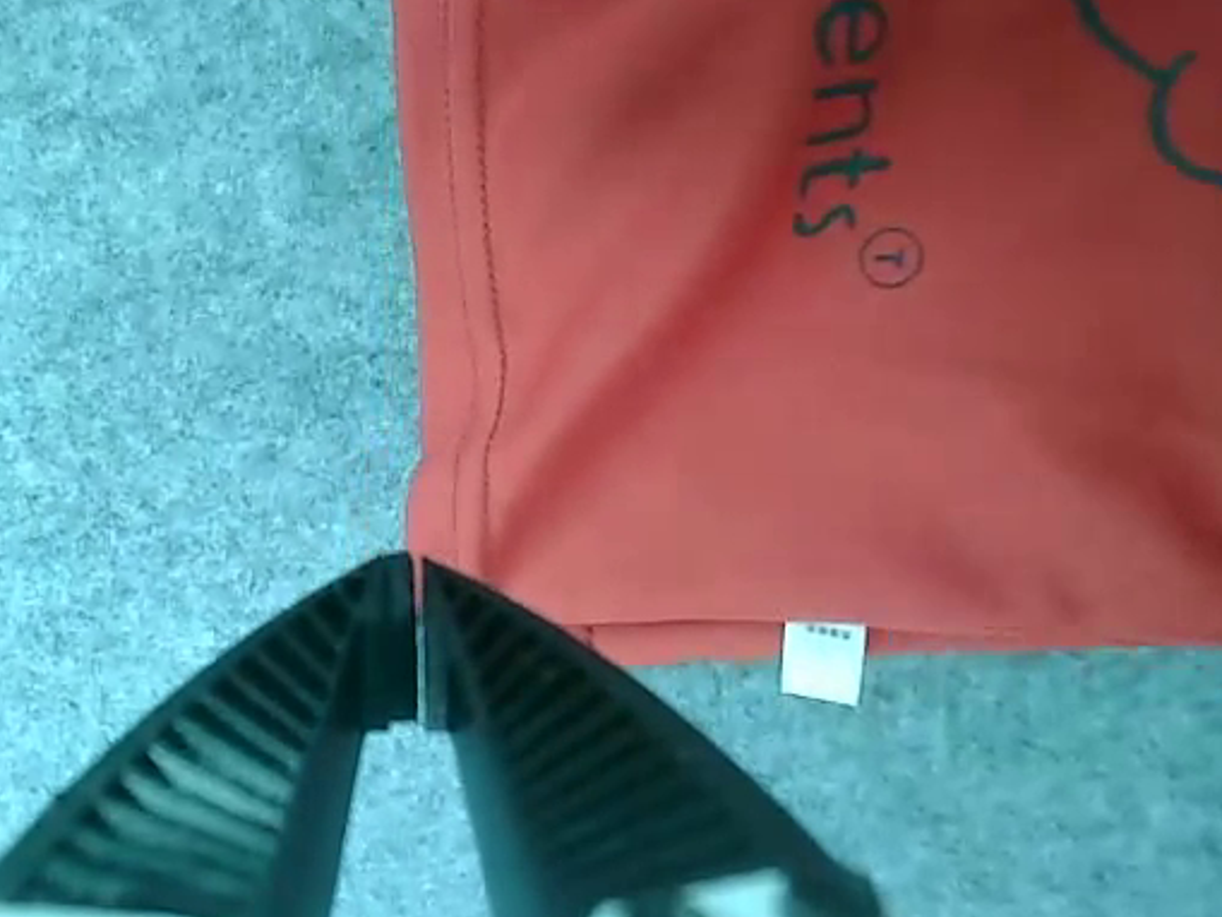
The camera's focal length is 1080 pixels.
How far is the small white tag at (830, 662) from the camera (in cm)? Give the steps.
Real size ~ 1.6 cm
Edges: (784, 659), (862, 665)
Apparent size = sqrt((862 - 784)**2 + (665 - 659)**2) = 78 px
Depth = focal length * real size / apparent size = 1080 * 1.6 / 78 = 22.2 cm
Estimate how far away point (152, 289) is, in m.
0.239
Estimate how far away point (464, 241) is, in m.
0.206
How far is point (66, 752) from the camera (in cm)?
27.1
